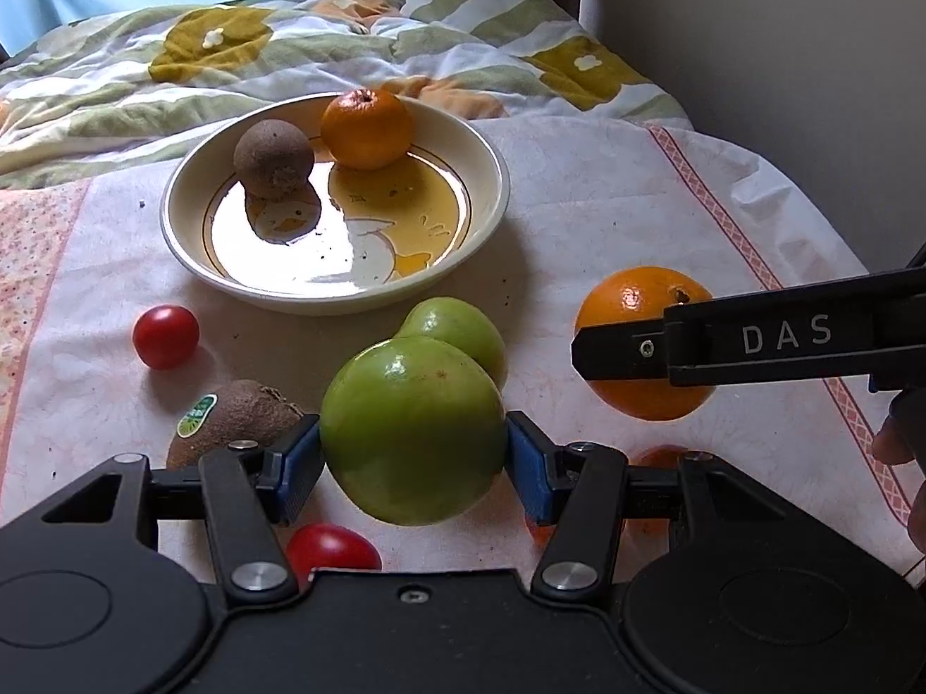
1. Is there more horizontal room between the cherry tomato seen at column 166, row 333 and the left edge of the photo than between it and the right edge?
no
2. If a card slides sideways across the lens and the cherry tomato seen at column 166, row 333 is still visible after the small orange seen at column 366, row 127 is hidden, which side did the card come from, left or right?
right
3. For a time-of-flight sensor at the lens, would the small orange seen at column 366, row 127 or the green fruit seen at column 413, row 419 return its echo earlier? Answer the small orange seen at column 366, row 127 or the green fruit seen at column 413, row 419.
the green fruit
